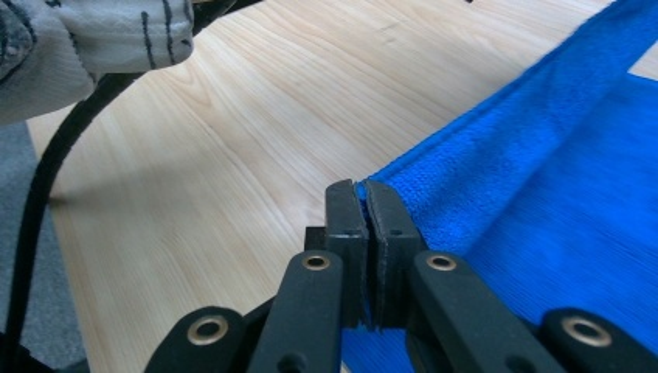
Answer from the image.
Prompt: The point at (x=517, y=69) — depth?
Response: 27.3 centimeters

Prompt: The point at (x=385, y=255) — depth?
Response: 7.5 centimeters

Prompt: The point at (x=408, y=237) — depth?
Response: 7.6 centimeters

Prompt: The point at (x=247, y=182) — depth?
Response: 21.9 centimeters

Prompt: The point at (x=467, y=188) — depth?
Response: 15.6 centimeters

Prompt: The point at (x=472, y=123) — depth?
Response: 17.6 centimeters

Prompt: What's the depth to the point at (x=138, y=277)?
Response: 18.3 centimeters

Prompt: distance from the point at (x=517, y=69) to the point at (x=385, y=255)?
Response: 26.7 centimeters

